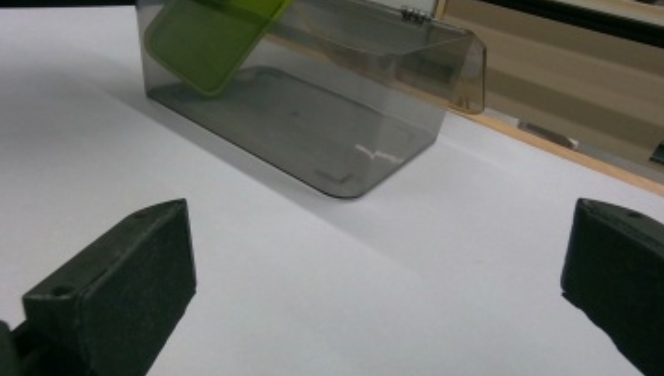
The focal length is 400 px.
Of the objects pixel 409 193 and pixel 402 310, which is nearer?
pixel 402 310

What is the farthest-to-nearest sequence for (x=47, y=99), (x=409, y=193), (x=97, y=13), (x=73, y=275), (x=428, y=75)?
(x=97, y=13) > (x=47, y=99) > (x=409, y=193) > (x=428, y=75) > (x=73, y=275)

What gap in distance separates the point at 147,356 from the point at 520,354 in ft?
0.57

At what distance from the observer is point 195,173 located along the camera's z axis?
0.27 metres

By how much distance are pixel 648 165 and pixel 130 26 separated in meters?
1.42

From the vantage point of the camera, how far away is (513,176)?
343 mm

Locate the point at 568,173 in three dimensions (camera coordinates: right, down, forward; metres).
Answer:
(0.221, -0.014, 0.367)

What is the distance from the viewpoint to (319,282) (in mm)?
206

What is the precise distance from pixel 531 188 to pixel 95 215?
0.32 metres

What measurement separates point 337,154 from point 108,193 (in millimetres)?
137

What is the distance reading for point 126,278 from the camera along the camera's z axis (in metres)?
0.07

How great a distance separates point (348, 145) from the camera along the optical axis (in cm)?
24.6

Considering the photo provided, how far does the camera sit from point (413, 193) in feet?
0.96

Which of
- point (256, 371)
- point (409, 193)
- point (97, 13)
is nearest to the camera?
point (256, 371)

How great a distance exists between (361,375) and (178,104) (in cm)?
25.7

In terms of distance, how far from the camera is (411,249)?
0.785 feet

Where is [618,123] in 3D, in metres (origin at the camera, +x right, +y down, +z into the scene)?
(0.887, -0.201, 1.209)

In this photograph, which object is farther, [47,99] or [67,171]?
[47,99]

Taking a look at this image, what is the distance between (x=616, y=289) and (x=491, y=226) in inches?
7.92

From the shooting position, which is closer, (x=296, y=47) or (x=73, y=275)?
(x=73, y=275)

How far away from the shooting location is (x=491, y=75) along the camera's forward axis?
54.90 inches

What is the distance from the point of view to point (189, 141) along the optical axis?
302mm

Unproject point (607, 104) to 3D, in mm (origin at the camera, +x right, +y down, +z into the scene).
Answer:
(852, -258, 1209)
